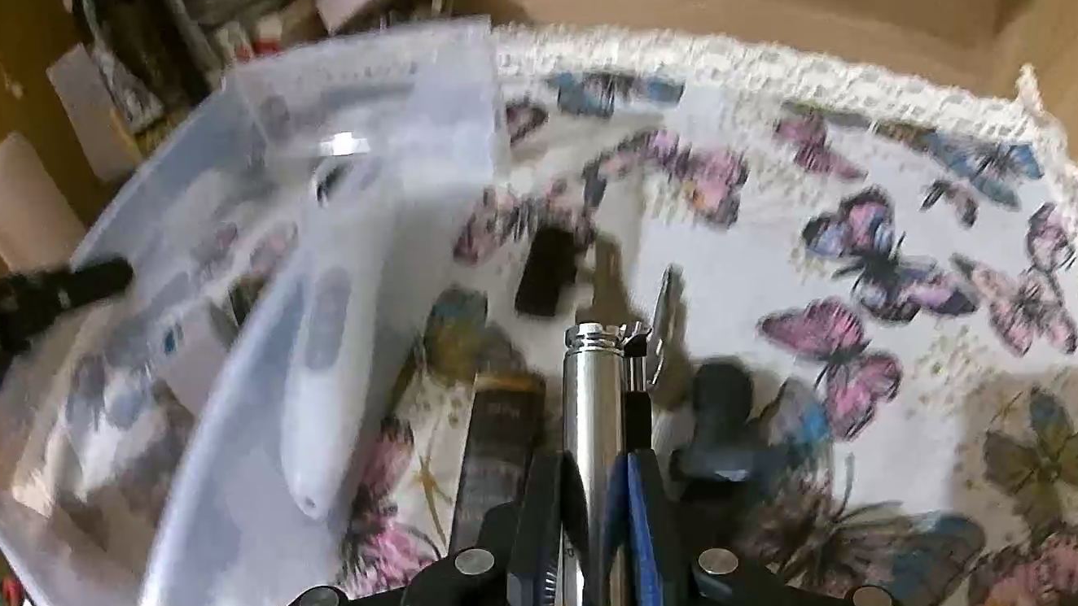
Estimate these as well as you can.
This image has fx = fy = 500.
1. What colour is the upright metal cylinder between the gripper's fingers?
Shiny silver
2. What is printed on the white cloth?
It is printed with butterflies in pink, blue and other colours.
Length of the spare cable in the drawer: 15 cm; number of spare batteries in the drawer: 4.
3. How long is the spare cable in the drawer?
15 cm
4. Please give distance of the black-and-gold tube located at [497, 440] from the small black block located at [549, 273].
74 mm
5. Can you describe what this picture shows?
A black gripper holds a shiny metal cylinder above a patterned cloth, with a clear plastic container on the left and several small dark objects lying around.
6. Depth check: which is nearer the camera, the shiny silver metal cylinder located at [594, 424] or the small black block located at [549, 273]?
The shiny silver metal cylinder
